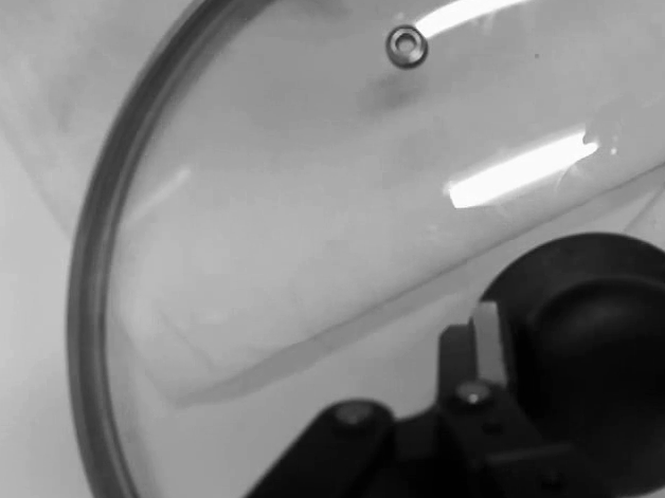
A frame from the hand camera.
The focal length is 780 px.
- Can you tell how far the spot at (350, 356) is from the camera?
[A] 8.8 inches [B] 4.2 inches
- A
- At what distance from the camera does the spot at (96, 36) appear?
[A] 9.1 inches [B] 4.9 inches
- A
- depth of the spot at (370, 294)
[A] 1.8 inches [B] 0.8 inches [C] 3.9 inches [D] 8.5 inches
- D
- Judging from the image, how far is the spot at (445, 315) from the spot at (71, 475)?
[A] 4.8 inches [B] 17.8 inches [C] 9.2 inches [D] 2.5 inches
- A
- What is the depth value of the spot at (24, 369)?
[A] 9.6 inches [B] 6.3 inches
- A
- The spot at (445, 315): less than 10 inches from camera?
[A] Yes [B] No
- A
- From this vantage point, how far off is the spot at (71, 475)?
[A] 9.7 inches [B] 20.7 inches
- A
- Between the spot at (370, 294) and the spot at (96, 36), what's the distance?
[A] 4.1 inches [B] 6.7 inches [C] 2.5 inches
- A
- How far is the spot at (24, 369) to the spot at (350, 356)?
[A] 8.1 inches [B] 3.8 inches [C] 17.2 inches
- B
